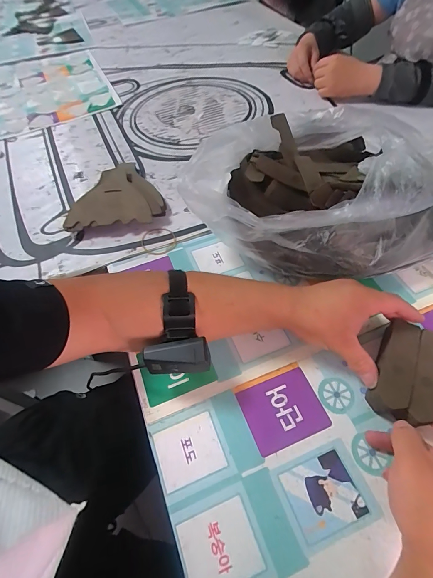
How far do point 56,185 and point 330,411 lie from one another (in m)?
0.642

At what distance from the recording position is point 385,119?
0.479 meters

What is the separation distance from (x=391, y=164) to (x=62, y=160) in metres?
0.651

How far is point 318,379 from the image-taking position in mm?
373

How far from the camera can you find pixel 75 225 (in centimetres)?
52.1

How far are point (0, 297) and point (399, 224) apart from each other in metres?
0.483

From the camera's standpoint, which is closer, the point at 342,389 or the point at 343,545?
the point at 343,545

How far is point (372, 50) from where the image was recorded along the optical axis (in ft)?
3.027

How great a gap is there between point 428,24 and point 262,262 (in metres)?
0.831

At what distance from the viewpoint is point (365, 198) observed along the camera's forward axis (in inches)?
15.42

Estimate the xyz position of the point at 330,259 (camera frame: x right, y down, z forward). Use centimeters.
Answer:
(15.0, -3.9, 40.8)

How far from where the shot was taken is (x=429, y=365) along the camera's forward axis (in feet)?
1.117

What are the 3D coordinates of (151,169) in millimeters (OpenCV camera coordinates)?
(-137, -251, 653)

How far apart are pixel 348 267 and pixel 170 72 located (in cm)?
86.5

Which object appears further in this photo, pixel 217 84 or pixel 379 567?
pixel 217 84

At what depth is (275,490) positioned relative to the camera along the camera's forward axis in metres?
0.312

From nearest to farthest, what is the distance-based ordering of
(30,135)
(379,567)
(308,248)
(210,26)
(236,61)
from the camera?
(379,567) < (308,248) < (30,135) < (236,61) < (210,26)

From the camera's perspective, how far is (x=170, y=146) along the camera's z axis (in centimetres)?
69.5

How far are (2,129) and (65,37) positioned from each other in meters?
0.639

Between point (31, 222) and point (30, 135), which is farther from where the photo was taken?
point (30, 135)

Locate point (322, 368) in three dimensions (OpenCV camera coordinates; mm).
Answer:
(130, 97, 380)

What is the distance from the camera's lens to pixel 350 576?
0.897 feet

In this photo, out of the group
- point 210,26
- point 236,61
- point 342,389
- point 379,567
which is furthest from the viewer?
point 210,26
